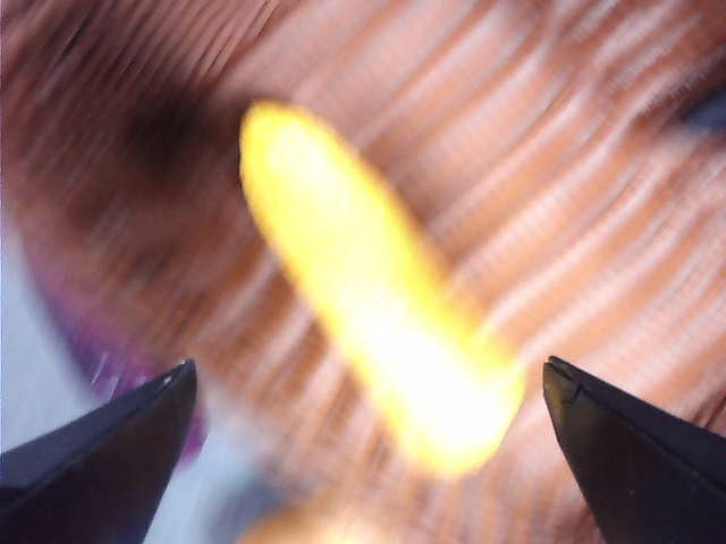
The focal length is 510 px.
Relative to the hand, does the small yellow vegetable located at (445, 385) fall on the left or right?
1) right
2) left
1
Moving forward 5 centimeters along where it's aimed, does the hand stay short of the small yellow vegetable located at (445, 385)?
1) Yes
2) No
1
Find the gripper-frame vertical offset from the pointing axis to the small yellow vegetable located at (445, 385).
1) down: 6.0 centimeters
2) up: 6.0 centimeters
1
